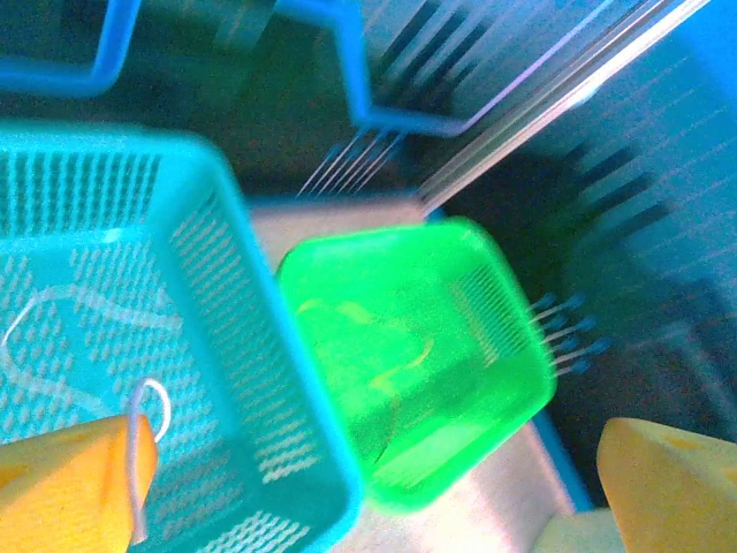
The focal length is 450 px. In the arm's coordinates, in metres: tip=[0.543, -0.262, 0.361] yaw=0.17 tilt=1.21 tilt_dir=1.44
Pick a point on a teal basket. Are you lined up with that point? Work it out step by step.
Teal basket: at (127, 213)
Going straight down, the gripper lands at: (79, 549)
Gap right in the picture ~ -0.060 m, after correcting for the viewing angle (in raw pixels, the point is right of the landing spot)
Gap up in the picture ~ 0.260 m
Picture right, in the arm's axes = (cos(yaw), sin(yaw)) = (cos(0.17), sin(0.17)) = (0.986, 0.169)
Picture up, in the arm's axes = (-sin(yaw), cos(yaw)) = (-0.169, 0.986)
Move = gap right * picture right + gap up * picture up = -0.060 * (0.986, 0.169) + 0.260 * (-0.169, 0.986) = (-0.103, 0.246) m
Goal = tip + move = (0.543, -0.262) + (-0.103, 0.246) = (0.440, -0.016) m
Distance to move = sqrt((-0.103)**2 + 0.246**2) = 0.267 m
Lined up (within 0.02 m)? 0.267 >= 0.02, so no
